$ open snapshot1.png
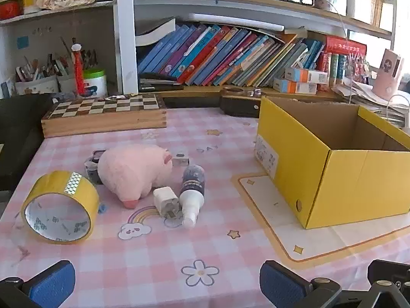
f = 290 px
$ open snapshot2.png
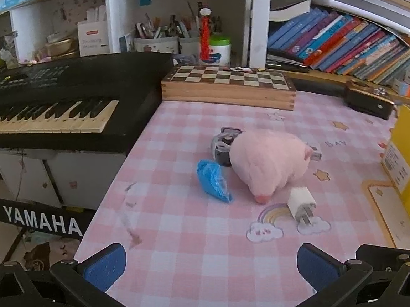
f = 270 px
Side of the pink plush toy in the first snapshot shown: left.
